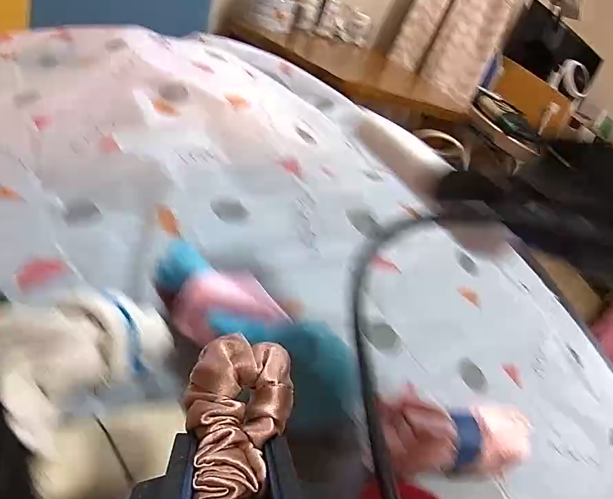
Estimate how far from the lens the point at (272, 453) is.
Estimated at 9.9 cm.
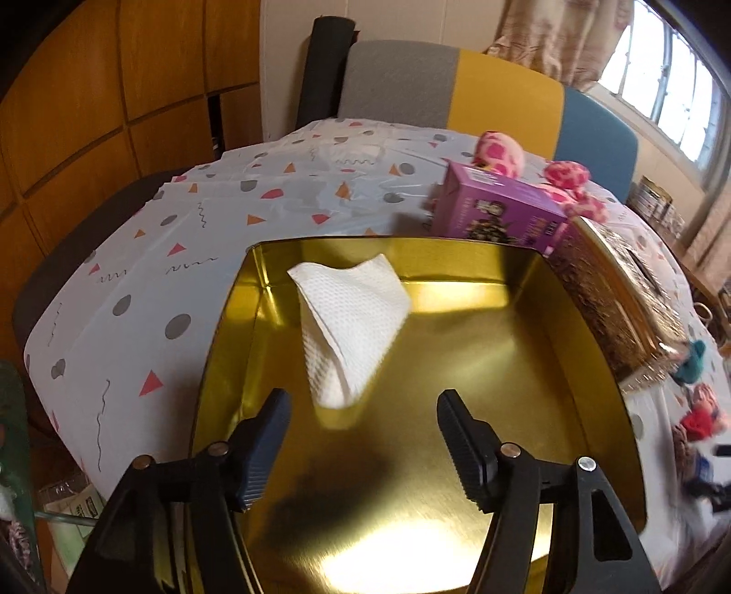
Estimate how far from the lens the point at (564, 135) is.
Estimated at 59.9 cm.
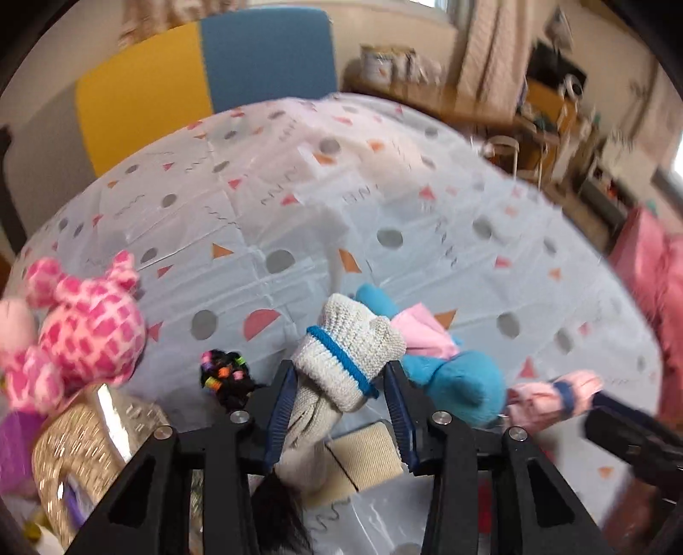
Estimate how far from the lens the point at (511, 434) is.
Estimated at 6.3 cm.
